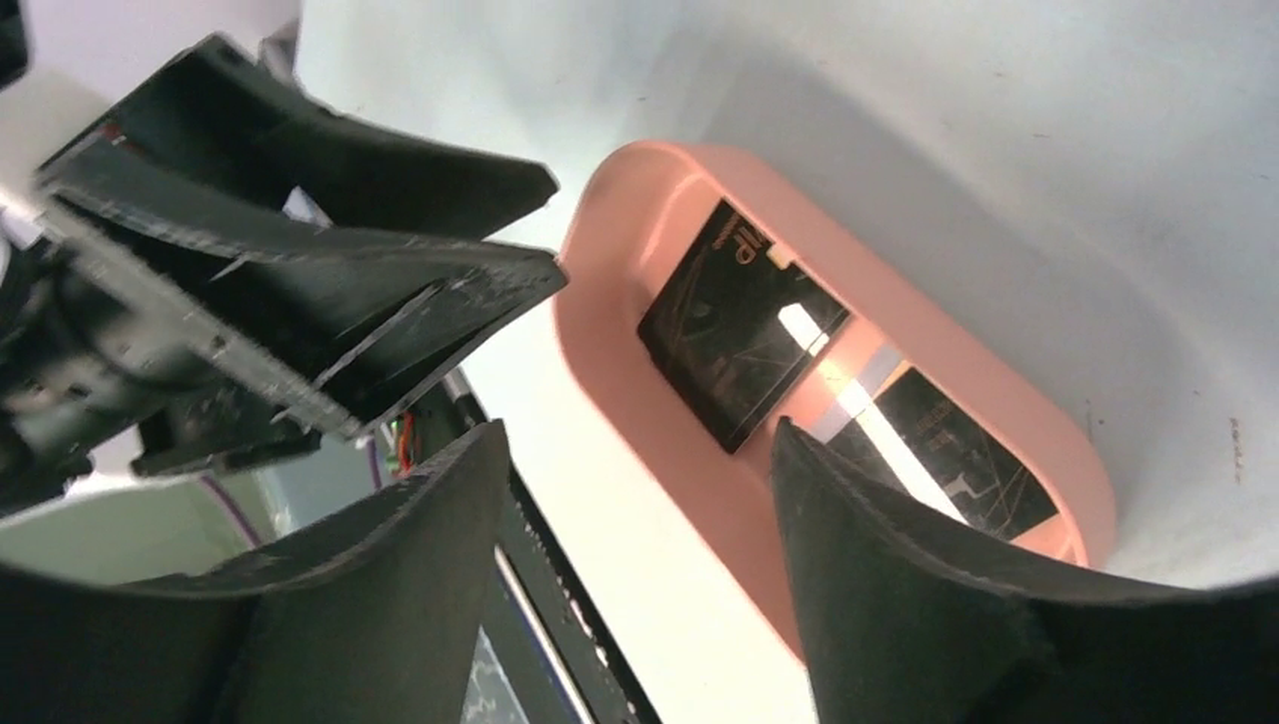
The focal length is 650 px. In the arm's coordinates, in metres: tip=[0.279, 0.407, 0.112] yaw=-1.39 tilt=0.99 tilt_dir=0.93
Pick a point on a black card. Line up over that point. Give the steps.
Black card: at (739, 323)
Going straight down, the gripper lands at: (834, 371)
Offset right in the picture: about -0.036 m
Offset up in the picture: about 0.011 m
Picture right, in the arm's axes = (cos(yaw), sin(yaw)) = (cos(-1.39), sin(-1.39)) = (0.180, -0.984)
Picture up, in the arm's axes = (-sin(yaw), cos(yaw)) = (0.984, 0.180)
Move = offset right * picture right + offset up * picture up = -0.036 * (0.180, -0.984) + 0.011 * (0.984, 0.180) = (0.004, 0.037) m
Goal = tip + move = (0.279, 0.407) + (0.004, 0.037) = (0.283, 0.444) m
Distance to move = sqrt(0.004^2 + 0.037^2) = 0.037 m
Already lined up (within 0.02 m)? 0.037 >= 0.02, so no
